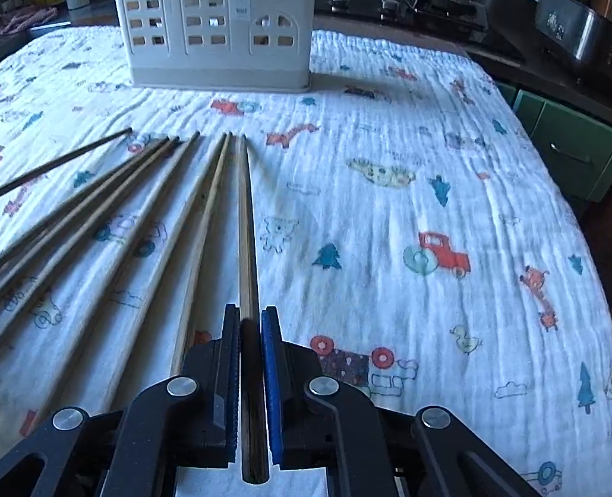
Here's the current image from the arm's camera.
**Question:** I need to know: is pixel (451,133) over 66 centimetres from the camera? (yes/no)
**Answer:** no

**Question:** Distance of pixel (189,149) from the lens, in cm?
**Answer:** 25.6 centimetres

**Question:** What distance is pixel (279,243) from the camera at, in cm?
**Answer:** 20.9 centimetres

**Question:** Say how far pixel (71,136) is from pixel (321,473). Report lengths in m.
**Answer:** 0.313 metres

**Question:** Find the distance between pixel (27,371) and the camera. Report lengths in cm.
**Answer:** 13.6 centimetres

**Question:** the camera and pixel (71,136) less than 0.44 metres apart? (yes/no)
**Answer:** yes

